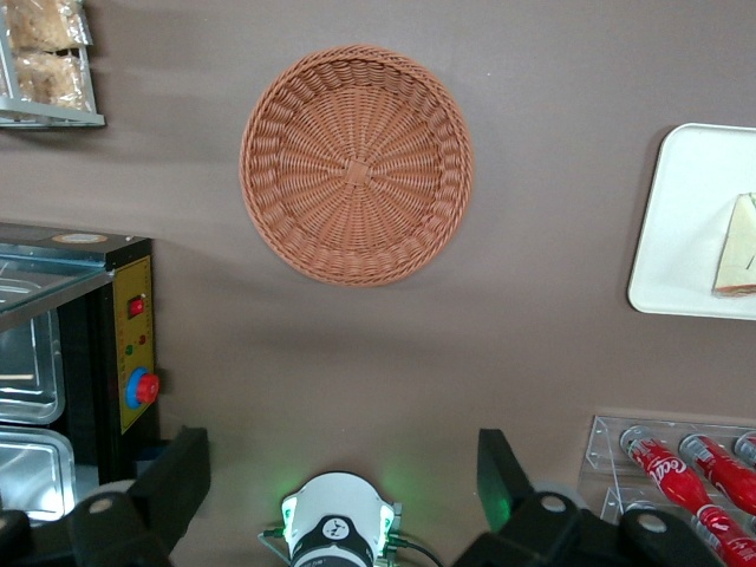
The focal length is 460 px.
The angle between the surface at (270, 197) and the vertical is 39 degrees.
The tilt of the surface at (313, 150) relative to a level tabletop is 0 degrees.
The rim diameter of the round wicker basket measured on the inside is 276 mm.
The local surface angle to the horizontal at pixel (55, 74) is 15 degrees.
